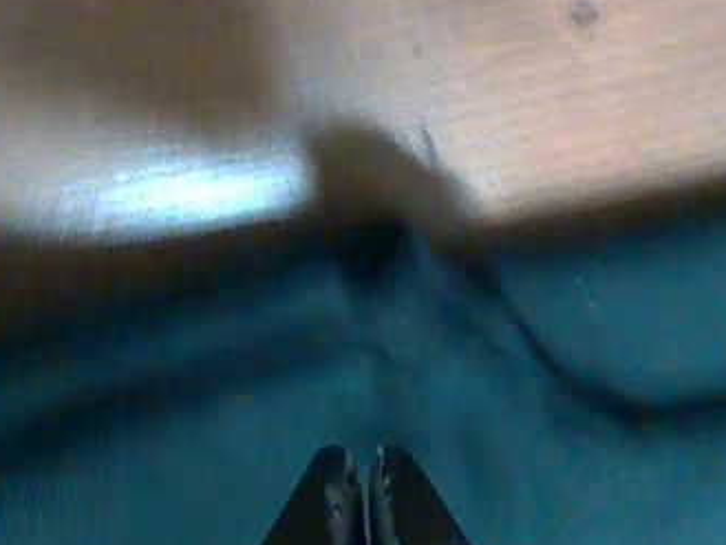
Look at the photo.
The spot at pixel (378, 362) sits 156 millimetres from the camera.
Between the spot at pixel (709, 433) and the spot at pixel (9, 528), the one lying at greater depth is the spot at pixel (709, 433).
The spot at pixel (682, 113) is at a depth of 157 millimetres.
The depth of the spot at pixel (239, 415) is 151 millimetres.
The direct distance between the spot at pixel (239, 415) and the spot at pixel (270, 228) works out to 40 millimetres.
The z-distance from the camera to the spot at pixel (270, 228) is 145 millimetres.
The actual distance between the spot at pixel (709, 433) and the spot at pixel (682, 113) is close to 81 millimetres.
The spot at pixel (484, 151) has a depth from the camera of 149 millimetres.
